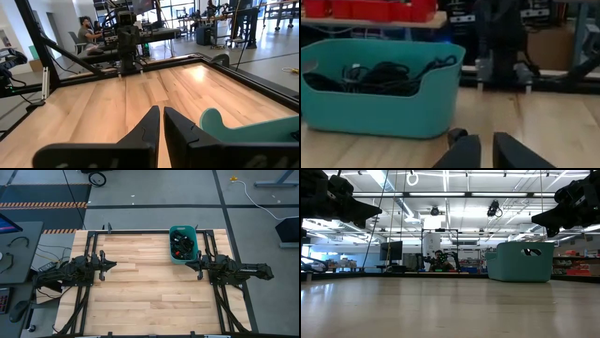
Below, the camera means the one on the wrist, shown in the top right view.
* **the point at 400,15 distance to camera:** 2.113 m.
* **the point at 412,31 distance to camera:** 2.221 m.
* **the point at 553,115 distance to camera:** 0.628 m.
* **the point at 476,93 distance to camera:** 0.729 m.
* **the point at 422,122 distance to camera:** 0.503 m.
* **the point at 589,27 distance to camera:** 2.499 m.
